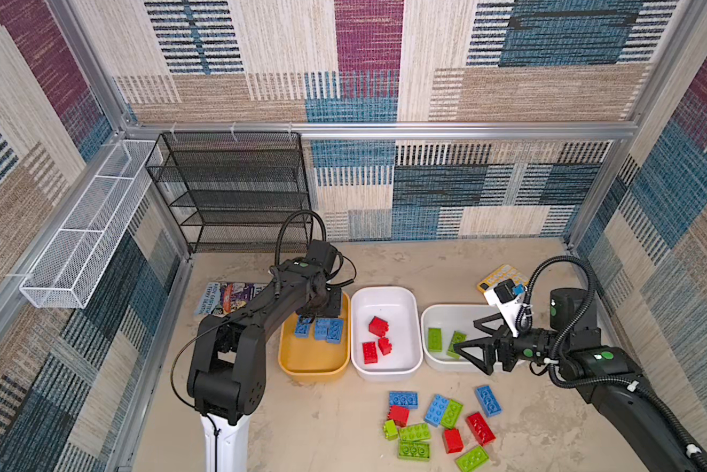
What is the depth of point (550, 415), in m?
0.90
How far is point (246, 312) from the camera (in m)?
0.59
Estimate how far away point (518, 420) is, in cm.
89.0
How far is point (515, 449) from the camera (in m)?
0.85
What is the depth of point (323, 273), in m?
0.77
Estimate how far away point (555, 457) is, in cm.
83.8
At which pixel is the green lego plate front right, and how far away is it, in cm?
(473, 459), 83.0 cm
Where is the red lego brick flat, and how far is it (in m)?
(370, 349), 0.979 m
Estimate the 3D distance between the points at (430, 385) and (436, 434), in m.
0.12
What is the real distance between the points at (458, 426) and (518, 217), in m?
0.67
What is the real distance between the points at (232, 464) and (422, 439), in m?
0.41
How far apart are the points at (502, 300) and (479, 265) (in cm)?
53.1
